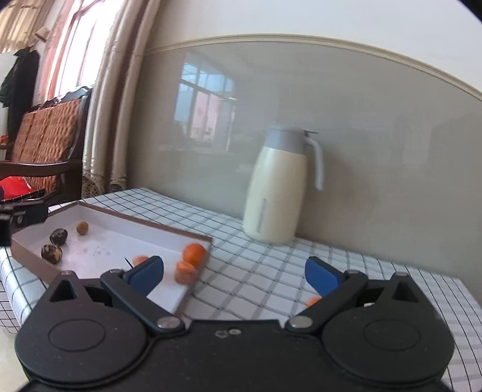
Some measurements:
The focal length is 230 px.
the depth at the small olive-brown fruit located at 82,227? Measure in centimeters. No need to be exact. Approx. 38 cm
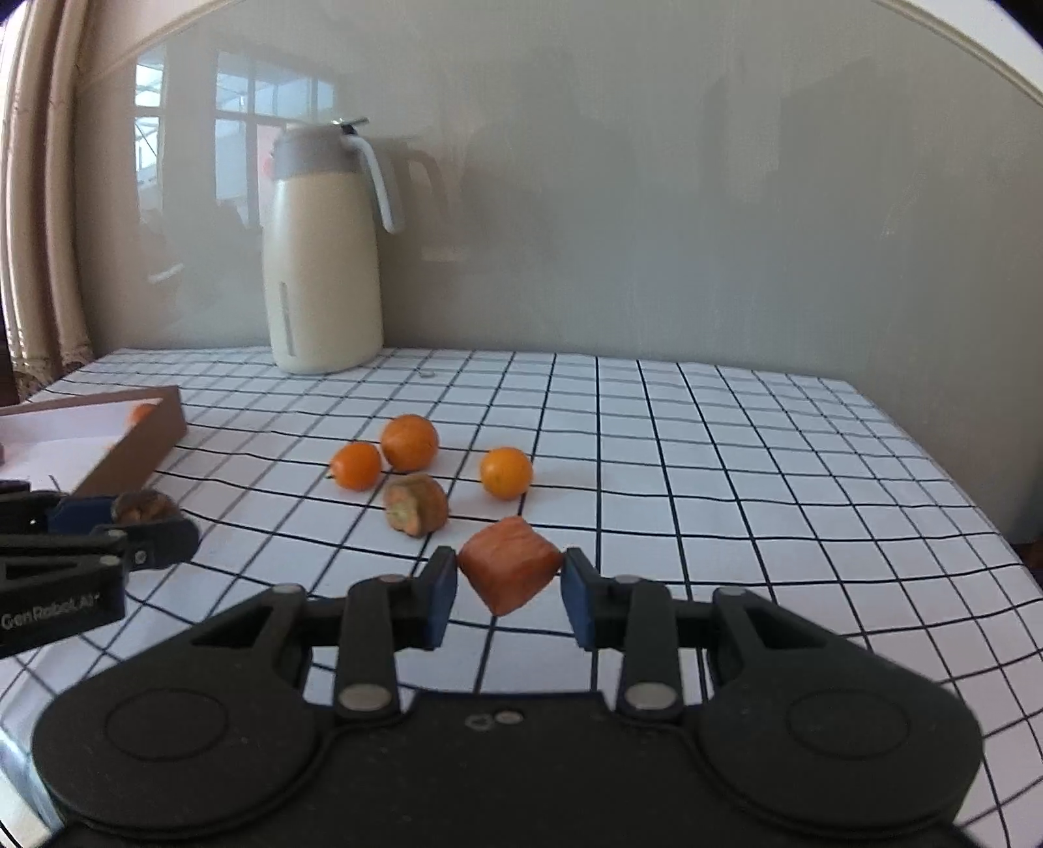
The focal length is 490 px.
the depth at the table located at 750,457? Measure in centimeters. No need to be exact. Approx. 35 cm
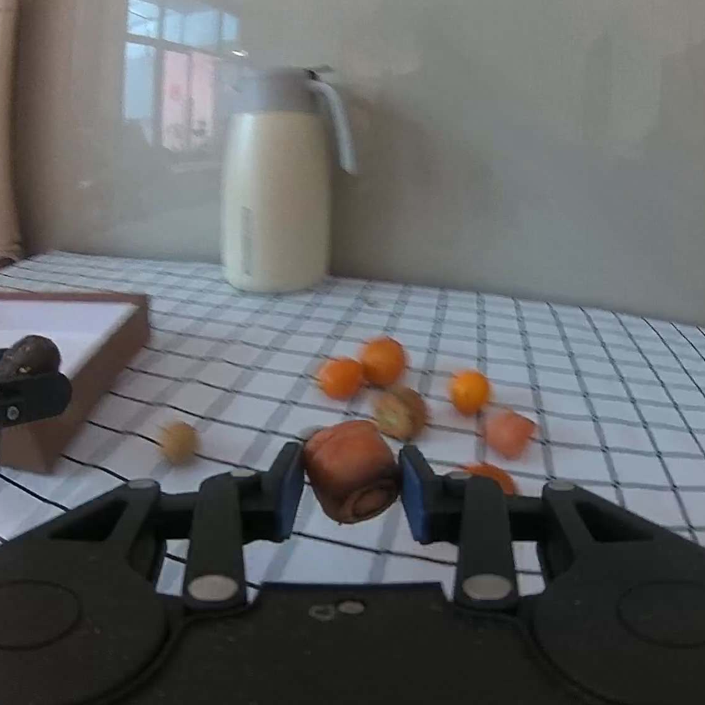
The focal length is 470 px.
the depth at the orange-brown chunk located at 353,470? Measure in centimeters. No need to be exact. Approx. 13 cm
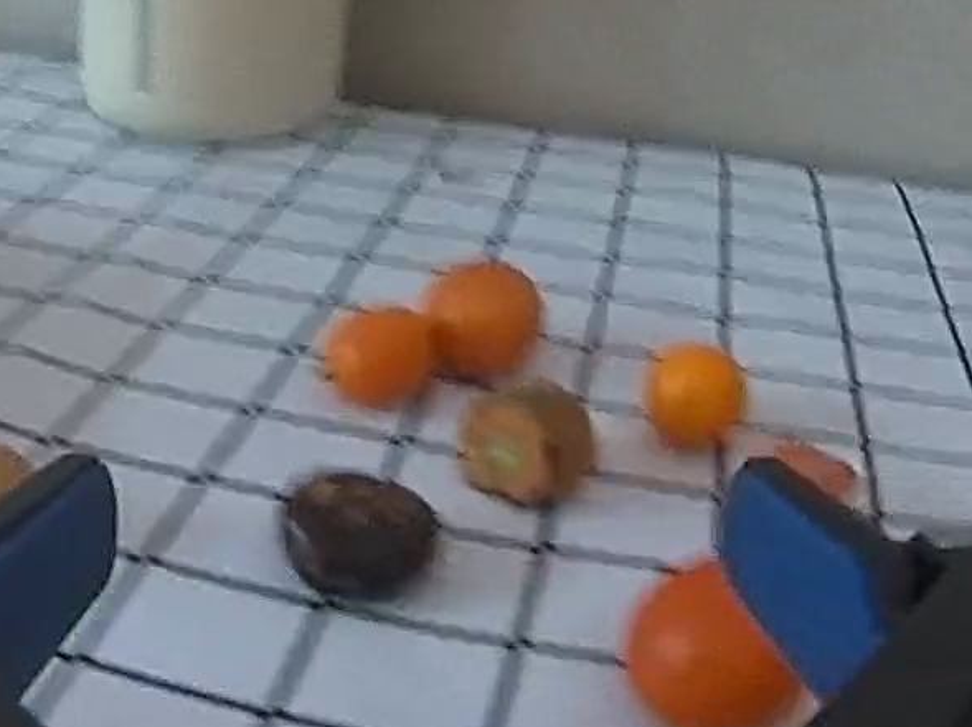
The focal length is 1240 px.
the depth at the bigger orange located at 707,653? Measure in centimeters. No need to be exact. Approx. 24 cm
